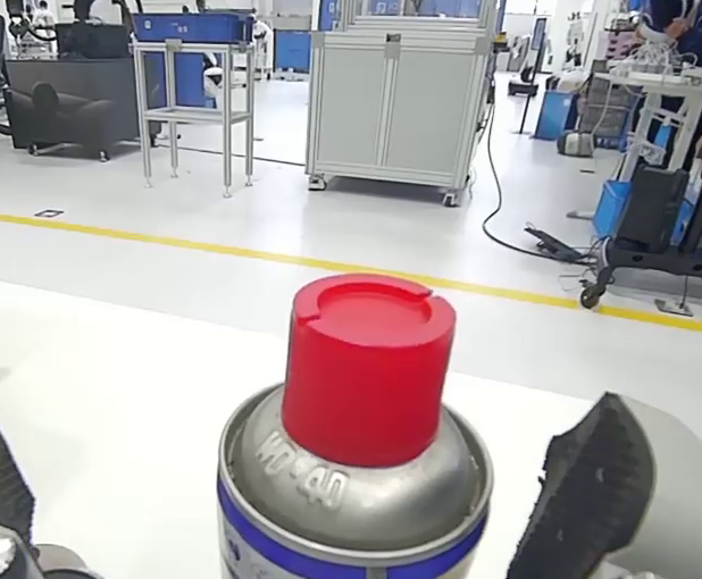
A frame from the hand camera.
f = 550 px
In camera coordinates, the spray can seen at (350, 531) has a depth of 0.10m.
In this image, the depth of point (336, 167) is roughly 3.35m.
In terms of distance to the camera, between point (166, 215) and point (292, 476) the larger belongs to point (166, 215).
